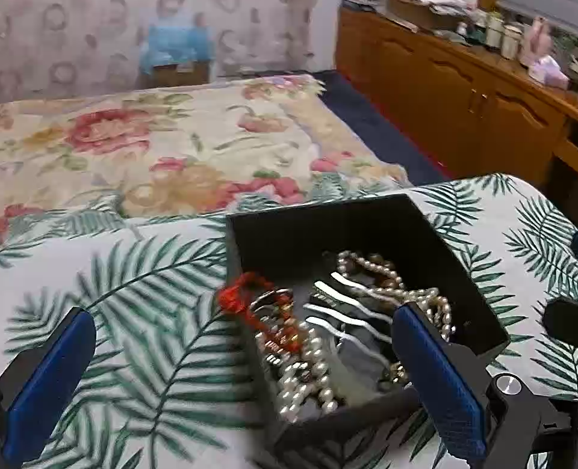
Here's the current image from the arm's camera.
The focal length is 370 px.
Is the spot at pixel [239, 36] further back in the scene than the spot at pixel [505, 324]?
Yes
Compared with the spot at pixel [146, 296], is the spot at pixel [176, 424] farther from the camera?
No
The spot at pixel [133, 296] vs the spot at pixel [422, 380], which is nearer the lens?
When the spot at pixel [133, 296] and the spot at pixel [422, 380] are compared by distance to the camera, the closer is the spot at pixel [422, 380].
